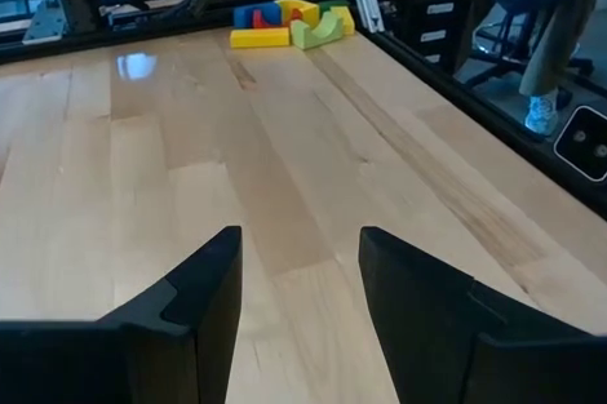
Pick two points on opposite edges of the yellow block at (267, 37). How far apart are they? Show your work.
Real size ≈ 7.4 cm
Edges: (230, 39), (288, 36)
Size in pixels = √((288 - 230)² + (39 - 36)²) = 58 px
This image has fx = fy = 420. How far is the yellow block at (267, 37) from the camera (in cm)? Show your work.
Depth = focal length × real size / size in pixels = 420 × 7.4 / 58 = 53.6 cm
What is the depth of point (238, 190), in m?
0.33
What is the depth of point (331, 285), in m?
0.26
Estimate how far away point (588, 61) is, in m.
1.95
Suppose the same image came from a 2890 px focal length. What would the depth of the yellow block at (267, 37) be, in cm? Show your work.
Depth = focal length × real size / size in pixels = 2890 × 7.4 / 58 = 368.7 cm
